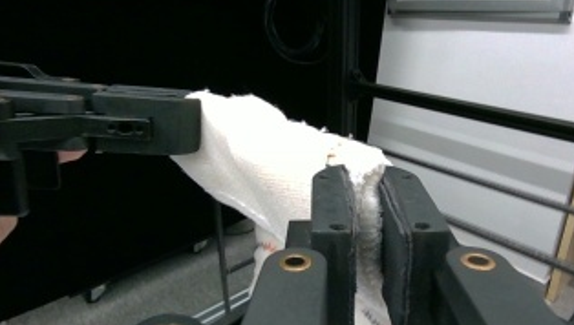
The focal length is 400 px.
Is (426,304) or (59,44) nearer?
(426,304)

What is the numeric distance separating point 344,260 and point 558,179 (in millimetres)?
1356

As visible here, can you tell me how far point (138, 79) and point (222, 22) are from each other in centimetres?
30.2

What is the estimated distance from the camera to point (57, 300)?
1.459 m

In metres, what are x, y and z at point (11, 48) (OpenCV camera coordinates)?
(-0.620, -0.259, 0.972)

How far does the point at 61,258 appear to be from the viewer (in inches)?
51.16

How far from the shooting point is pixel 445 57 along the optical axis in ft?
4.372

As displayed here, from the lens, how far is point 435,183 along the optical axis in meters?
1.514

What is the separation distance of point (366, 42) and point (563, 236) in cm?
90.5

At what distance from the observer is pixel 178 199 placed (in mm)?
1468

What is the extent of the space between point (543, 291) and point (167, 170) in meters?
1.361

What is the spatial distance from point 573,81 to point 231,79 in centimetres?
101.8

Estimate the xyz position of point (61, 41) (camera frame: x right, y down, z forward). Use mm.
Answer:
(-539, -292, 1018)

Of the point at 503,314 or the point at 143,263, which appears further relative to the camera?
the point at 143,263

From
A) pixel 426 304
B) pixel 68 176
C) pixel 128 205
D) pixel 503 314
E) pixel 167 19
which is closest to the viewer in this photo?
pixel 503 314

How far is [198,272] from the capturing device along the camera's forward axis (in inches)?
61.07

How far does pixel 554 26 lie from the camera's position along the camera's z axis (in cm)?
104.8

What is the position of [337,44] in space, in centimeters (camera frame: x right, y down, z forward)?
(16.6, -38.2, 128.9)

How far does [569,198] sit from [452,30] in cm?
65.9

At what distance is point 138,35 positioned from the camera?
1.112 m

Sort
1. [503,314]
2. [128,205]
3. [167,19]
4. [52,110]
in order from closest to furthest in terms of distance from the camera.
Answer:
[503,314]
[52,110]
[167,19]
[128,205]

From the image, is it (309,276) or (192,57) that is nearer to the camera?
(309,276)

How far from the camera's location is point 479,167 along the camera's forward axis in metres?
1.347
